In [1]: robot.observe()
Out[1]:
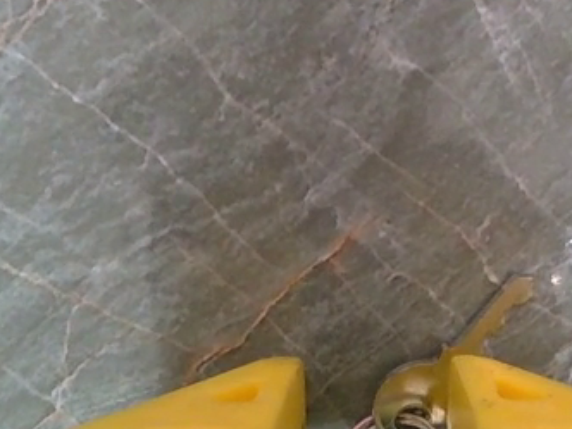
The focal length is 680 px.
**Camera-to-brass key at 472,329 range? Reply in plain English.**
Looks like 94 mm.

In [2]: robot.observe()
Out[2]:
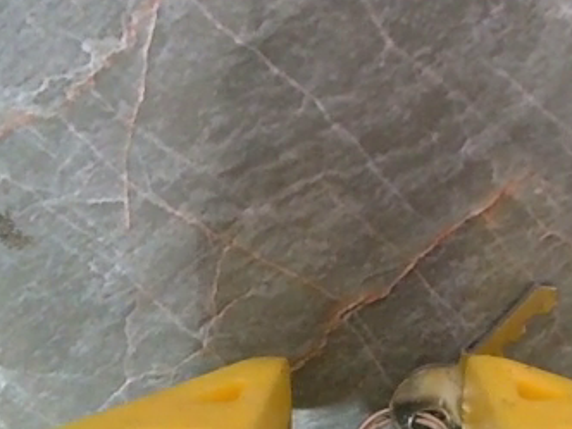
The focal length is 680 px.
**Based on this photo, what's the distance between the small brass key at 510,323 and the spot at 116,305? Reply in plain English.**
Roughly 55 mm in a straight line.

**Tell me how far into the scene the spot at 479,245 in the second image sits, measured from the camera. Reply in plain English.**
It's 88 mm away.

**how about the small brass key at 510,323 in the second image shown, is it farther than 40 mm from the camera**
Yes

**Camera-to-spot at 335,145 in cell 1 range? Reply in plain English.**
87 mm from the camera.

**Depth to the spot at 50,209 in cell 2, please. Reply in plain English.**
That's 98 mm.

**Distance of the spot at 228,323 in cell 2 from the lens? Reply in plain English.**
It's roughly 99 mm from the lens.

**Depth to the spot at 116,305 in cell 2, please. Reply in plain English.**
About 102 mm from the camera.

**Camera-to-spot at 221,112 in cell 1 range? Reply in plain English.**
Maybe 87 mm.

